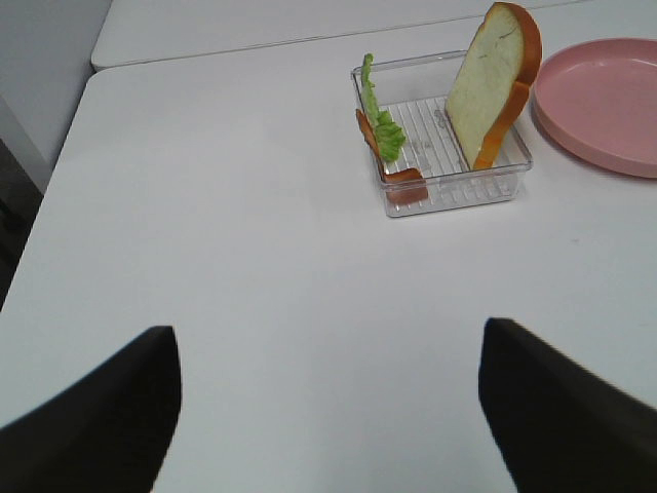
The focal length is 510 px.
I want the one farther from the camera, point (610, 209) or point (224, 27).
point (224, 27)
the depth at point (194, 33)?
74.2 centimeters
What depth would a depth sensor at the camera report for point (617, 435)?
7.1 centimeters
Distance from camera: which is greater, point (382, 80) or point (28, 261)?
point (382, 80)
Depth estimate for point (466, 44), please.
65.8 centimeters
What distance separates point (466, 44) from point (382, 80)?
16.4 centimeters
